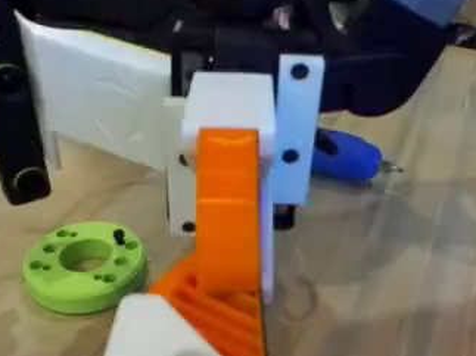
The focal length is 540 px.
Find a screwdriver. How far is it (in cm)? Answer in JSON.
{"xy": [348, 153], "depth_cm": 51.3}
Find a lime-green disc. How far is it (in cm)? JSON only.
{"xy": [84, 265], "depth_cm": 42.2}
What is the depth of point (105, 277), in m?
0.39
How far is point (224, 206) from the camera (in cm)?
16.2
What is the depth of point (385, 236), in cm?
47.5
